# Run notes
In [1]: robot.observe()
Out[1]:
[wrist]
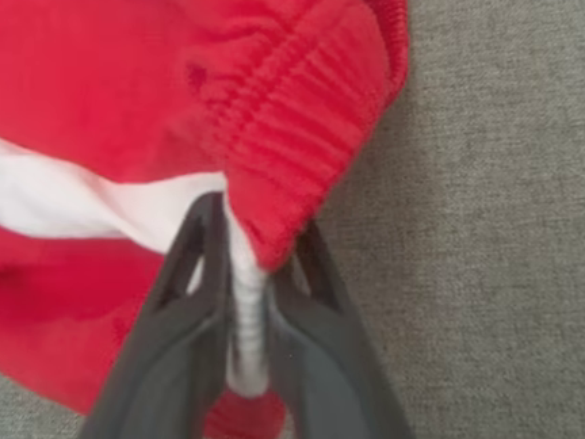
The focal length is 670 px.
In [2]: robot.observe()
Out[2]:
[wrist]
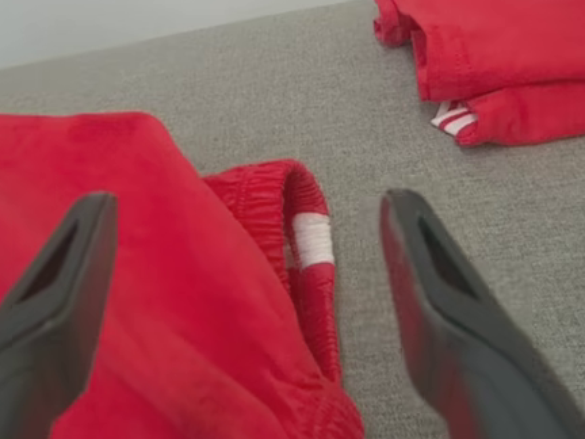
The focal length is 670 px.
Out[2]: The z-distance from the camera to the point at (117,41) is 60.4 centimetres.
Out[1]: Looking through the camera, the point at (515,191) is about 15.4 centimetres away.
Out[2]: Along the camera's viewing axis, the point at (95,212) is 9.8 centimetres out.
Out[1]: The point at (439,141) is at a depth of 16.3 centimetres.
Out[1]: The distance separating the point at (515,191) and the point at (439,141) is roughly 2.1 centimetres.
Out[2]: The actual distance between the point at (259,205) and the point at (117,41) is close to 45.4 centimetres.
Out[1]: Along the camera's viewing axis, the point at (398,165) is 16.4 centimetres out.
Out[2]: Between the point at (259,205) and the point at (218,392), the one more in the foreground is the point at (218,392).
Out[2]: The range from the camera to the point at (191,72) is 37.8 centimetres.
